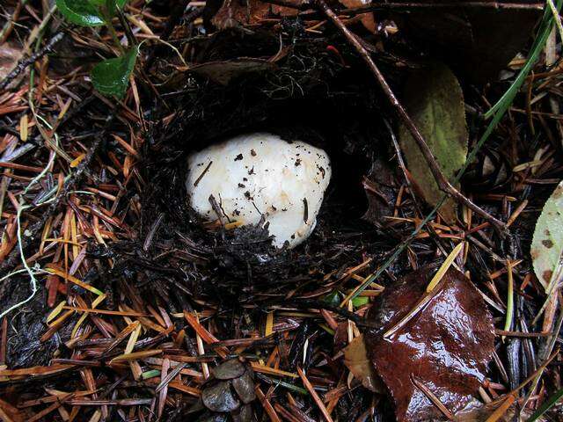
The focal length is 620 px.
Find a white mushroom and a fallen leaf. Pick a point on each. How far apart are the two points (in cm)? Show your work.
White mushroom: pixel (261, 184), depth ≈ 27.1 cm
Fallen leaf: pixel (435, 130), depth ≈ 27.3 cm
Offset in the image plane ≈ 8.0 cm
Depth offset = 27.3 − 27.1 = 0.2 cm
Distance = √(offset in the image plane² + depth offset²) = √(8.0² + 0.2²) = 8.0 cm
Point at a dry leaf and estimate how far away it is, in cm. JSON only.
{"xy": [549, 239], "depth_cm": 27.0}
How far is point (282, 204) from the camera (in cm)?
27.2
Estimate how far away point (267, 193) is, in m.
0.271
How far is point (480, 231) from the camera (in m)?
0.282
